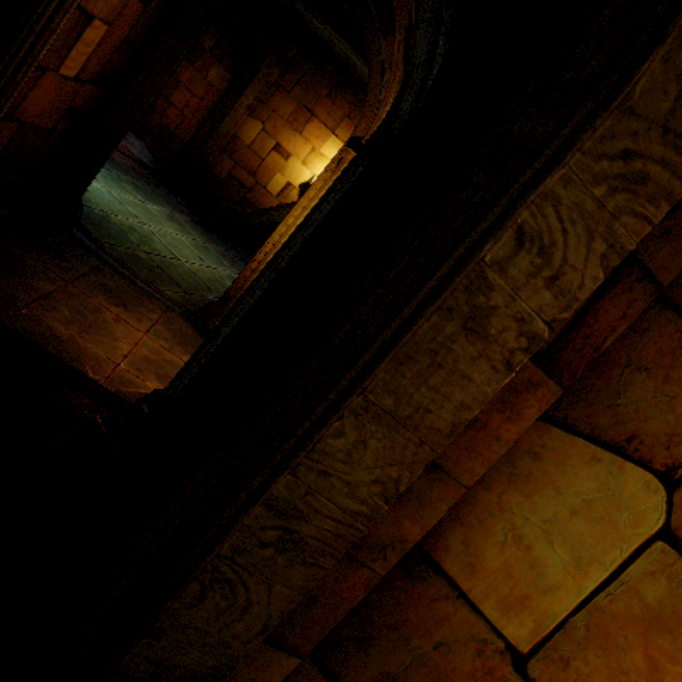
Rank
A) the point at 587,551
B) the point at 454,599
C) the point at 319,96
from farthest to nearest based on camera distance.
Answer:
the point at 319,96
the point at 454,599
the point at 587,551

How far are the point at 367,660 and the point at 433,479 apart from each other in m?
0.75

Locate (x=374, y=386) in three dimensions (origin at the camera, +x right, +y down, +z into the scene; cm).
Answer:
(11, 14, 168)

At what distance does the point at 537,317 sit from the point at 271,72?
16010 mm

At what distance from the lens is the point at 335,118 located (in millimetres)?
16344

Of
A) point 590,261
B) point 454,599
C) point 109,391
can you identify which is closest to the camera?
point 590,261

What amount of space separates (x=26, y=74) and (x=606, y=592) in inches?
221

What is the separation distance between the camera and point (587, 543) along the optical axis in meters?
1.76

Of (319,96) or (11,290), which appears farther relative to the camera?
(319,96)

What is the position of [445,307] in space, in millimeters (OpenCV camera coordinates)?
(318, -99, 1617)

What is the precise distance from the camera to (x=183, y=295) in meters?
9.54

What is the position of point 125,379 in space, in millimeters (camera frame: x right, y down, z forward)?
(-2389, 434, 6311)

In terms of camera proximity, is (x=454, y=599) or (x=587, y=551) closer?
(x=587, y=551)

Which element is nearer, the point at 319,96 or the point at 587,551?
the point at 587,551

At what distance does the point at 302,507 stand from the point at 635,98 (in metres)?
1.58

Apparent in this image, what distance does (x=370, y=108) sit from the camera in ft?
27.3

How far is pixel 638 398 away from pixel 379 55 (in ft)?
25.3

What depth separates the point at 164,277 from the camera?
9657mm

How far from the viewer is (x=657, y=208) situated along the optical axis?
156 centimetres

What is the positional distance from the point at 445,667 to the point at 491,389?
1030mm

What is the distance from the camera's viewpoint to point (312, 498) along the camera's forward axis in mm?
1793

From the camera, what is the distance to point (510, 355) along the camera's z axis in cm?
168

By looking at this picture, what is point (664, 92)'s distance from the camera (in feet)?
4.79
